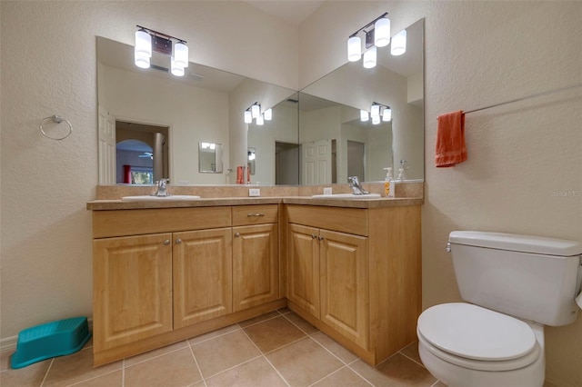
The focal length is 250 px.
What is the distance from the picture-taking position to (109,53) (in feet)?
5.71

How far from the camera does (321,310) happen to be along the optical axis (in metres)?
1.58

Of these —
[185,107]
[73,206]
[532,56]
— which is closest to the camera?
[532,56]

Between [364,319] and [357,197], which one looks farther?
[357,197]

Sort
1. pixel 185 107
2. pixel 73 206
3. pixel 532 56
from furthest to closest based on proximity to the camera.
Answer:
pixel 185 107 → pixel 73 206 → pixel 532 56

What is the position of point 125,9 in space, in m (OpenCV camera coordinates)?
(-1.20, -1.33, 1.79)

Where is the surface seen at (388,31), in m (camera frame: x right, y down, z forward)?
(0.68, -1.13, 1.73)

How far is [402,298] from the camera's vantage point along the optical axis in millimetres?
1446

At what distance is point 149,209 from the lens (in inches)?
56.1

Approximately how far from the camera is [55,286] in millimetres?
1609

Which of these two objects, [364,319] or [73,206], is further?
[73,206]

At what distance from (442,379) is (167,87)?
2.39 m

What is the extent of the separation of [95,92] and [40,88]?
0.28 meters

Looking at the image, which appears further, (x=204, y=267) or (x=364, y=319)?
(x=204, y=267)

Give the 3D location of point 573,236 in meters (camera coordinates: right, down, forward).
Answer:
(1.21, 0.18, 1.06)

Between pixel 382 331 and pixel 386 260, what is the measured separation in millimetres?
383

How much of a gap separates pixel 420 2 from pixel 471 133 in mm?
950

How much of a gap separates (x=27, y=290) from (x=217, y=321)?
1180 millimetres

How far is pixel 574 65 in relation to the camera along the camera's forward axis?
3.47ft

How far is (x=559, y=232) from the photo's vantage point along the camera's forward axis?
1.10 meters

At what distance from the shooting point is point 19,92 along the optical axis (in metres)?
1.50

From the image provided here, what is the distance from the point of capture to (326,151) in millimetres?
2314

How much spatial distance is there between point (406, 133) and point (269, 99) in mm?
1398
